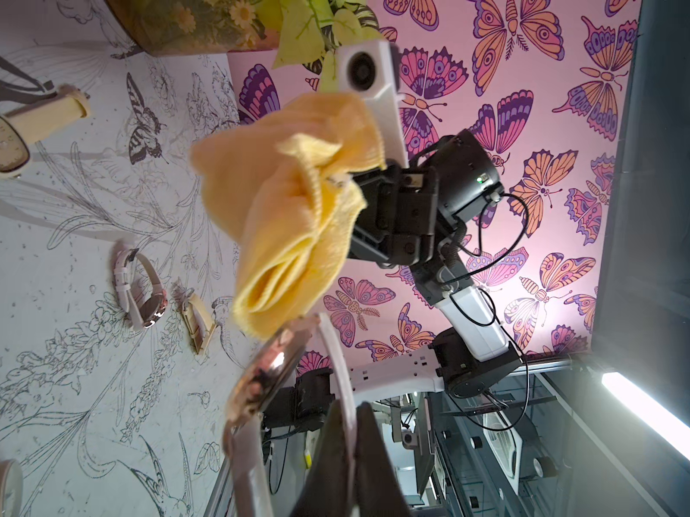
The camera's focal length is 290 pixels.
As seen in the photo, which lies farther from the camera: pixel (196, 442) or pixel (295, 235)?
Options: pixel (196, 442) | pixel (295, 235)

pixel (196, 442)

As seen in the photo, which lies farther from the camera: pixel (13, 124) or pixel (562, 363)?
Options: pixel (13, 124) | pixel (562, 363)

pixel (562, 363)

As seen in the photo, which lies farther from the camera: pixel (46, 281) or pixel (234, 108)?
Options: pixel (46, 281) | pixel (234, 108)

pixel (234, 108)

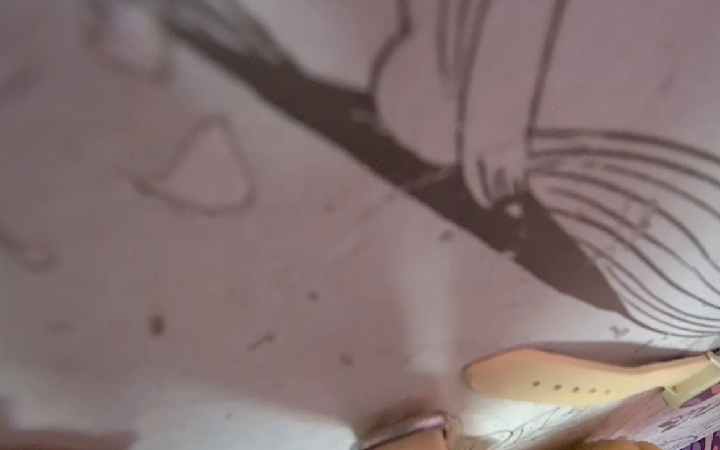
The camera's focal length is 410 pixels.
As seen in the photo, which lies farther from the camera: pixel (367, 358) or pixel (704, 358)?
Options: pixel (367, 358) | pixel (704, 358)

pixel (704, 358)

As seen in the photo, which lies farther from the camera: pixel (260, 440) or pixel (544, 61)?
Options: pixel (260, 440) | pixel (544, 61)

pixel (260, 440)

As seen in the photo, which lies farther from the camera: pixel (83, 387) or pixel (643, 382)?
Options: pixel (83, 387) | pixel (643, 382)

pixel (643, 382)

